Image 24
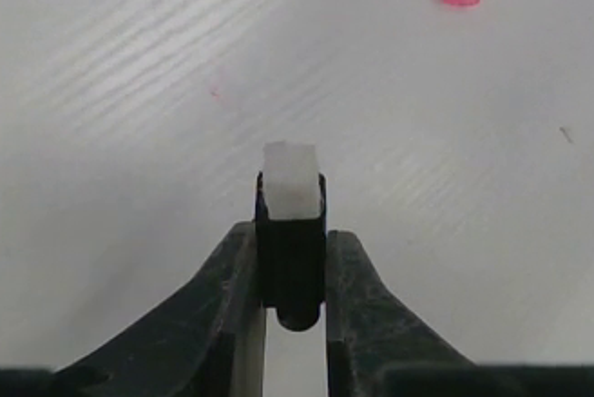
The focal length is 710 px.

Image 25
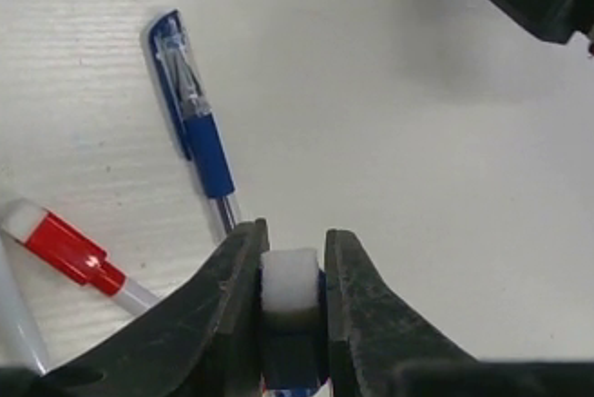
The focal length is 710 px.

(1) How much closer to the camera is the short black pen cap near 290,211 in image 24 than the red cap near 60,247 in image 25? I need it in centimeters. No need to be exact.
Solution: 9 centimeters
